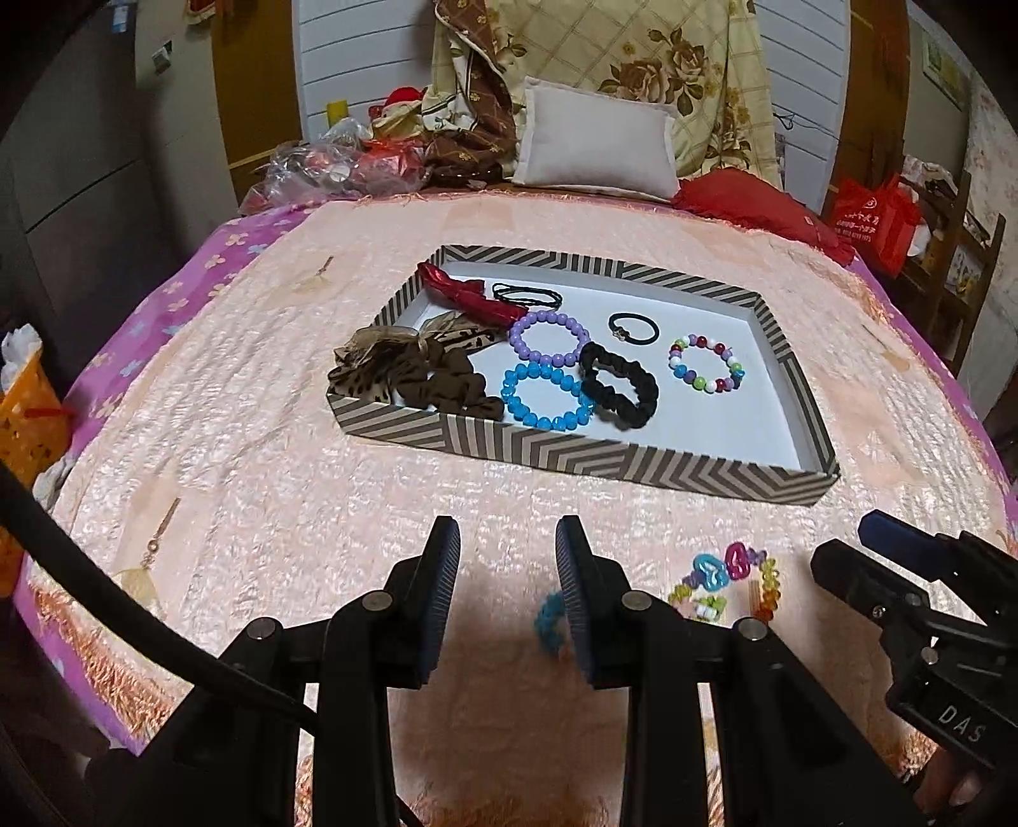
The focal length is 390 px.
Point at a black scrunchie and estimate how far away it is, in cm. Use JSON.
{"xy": [606, 397], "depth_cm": 24.6}
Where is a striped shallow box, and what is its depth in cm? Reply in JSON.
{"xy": [571, 451], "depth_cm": 21.0}
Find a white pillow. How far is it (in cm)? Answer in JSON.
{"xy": [592, 142], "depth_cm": 75.0}
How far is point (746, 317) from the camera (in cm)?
34.2
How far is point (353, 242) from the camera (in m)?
0.484
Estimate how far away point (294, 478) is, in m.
0.225
